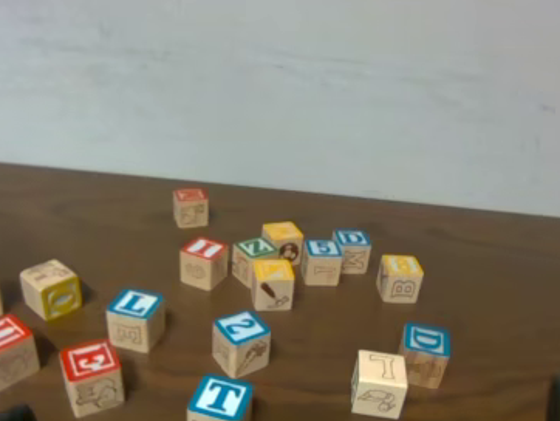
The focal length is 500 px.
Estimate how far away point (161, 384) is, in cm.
32.9
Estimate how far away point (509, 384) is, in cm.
36.5
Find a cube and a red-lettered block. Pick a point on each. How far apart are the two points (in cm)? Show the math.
Cube: at (218, 415), depth ≈ 27.2 cm
Red-lettered block: at (90, 362), depth ≈ 29.6 cm
Gap in the image plane ≈ 8.3 cm
Depth gap = 29.6 − 27.2 = 2.4 cm
Total distance = √(gap in the image plane² + depth gap²) = √(8.3² + 2.4²) = 8.6 cm
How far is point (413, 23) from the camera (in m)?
0.529
